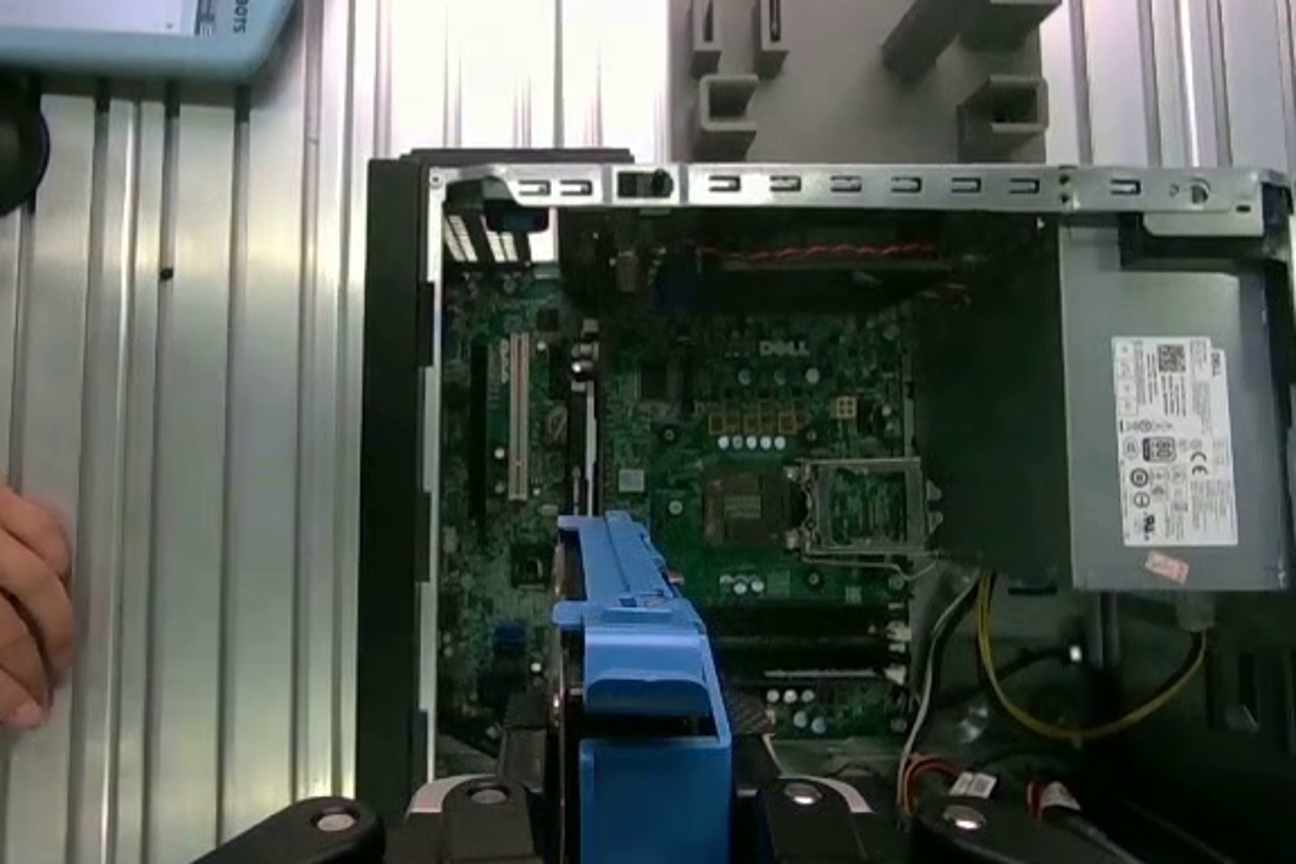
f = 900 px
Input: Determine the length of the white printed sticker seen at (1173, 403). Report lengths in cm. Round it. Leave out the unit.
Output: 8
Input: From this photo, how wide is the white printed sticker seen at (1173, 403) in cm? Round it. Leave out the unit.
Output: 4
